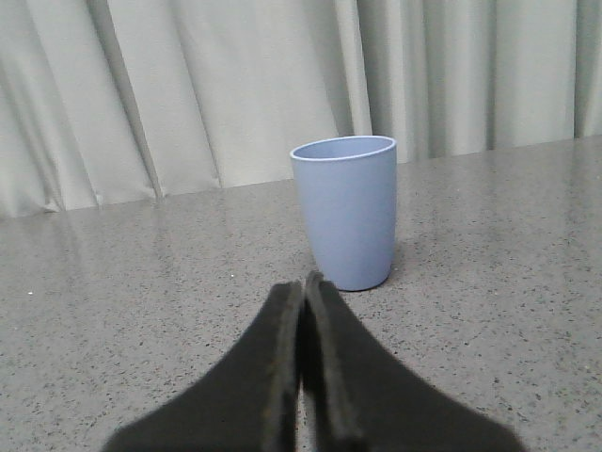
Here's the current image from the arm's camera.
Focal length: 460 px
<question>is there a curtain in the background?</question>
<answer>yes, a white curtain hangs behind the counter.</answer>
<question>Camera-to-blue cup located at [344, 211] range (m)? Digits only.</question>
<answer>0.314</answer>
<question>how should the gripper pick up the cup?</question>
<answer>grip it gently by the sides</answer>
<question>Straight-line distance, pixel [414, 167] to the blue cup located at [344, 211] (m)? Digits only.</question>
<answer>0.383</answer>
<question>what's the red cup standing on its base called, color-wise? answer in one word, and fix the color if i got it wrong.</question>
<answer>blue</answer>
